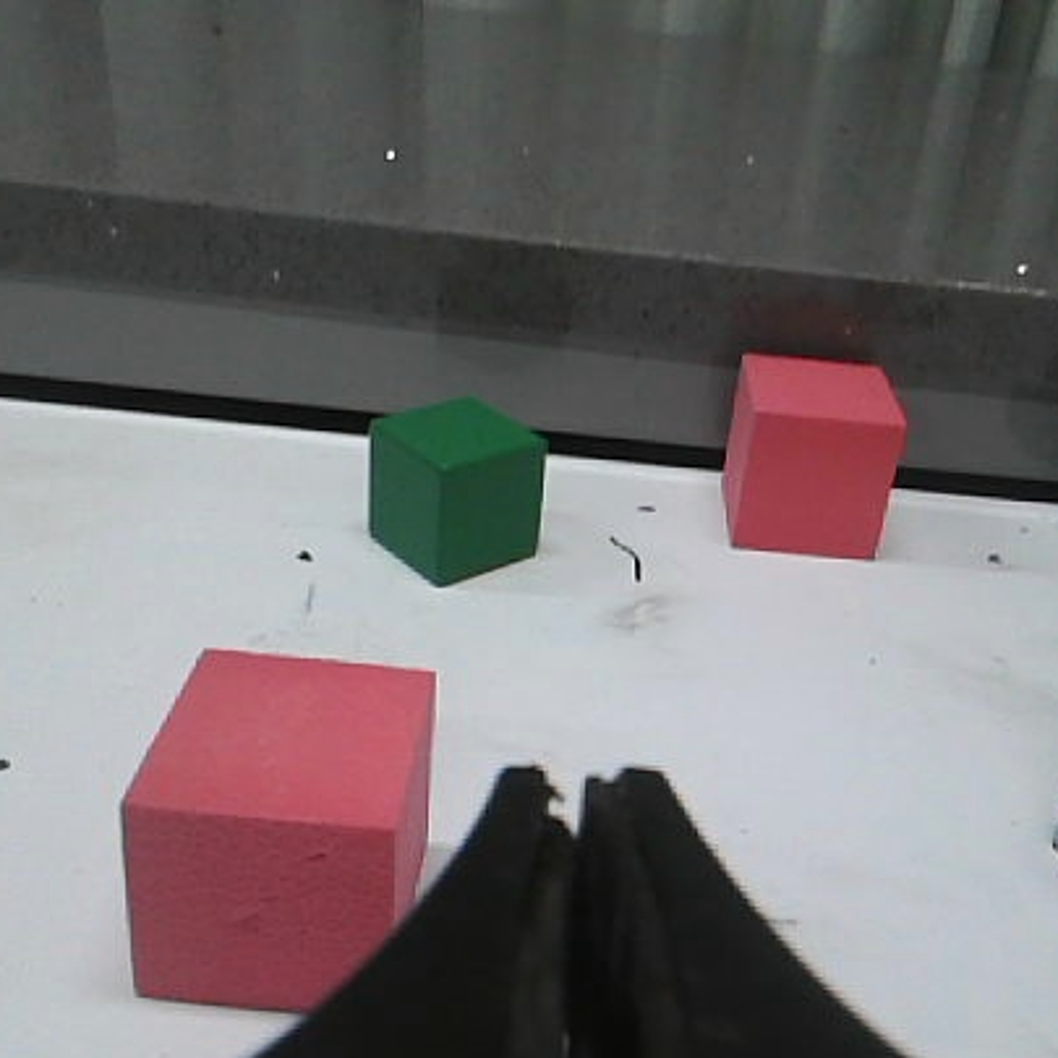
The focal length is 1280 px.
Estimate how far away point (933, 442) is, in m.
0.569
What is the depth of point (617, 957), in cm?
9.9
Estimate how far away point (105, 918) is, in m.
0.320
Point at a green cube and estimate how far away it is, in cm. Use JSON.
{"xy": [455, 468], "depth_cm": 45.0}
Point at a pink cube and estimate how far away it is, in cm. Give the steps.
Position in the image: (275, 808)
Endpoints: (257, 1007), (290, 659)
Apparent span = sqrt((290 - 257)**2 + (1007 - 659)**2) = 350 px
Real span ~ 8.1 cm
Depth = focal length * real span / apparent span = 1280 * 8.1 / 350 = 29.6 cm
